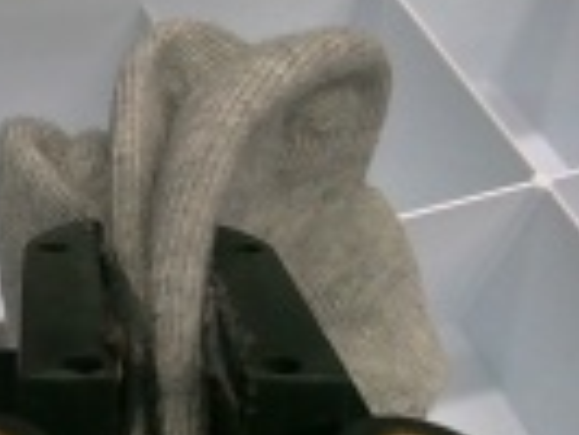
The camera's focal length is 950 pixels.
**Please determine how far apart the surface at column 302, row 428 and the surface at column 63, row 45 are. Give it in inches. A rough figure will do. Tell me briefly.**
It's about 8 in.

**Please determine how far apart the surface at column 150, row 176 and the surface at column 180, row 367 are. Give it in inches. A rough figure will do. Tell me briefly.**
It's about 1 in.

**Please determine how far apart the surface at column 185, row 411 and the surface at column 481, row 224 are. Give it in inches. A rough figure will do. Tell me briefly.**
It's about 7 in.

